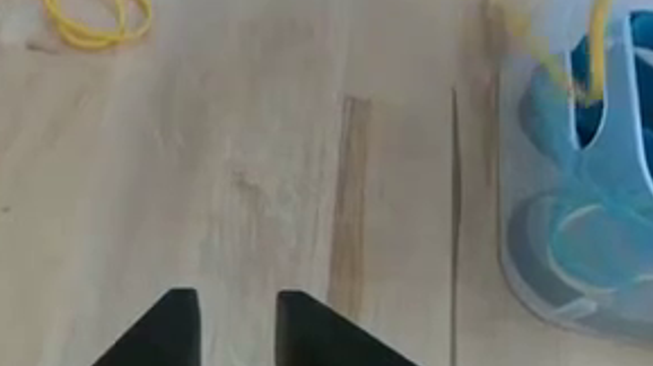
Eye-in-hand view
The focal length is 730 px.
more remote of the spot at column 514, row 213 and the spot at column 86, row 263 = the spot at column 514, row 213
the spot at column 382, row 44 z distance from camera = 31 centimetres
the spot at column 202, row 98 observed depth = 27 centimetres
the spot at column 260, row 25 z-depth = 29 centimetres
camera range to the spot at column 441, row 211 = 28 centimetres
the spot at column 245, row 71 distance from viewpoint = 28 centimetres
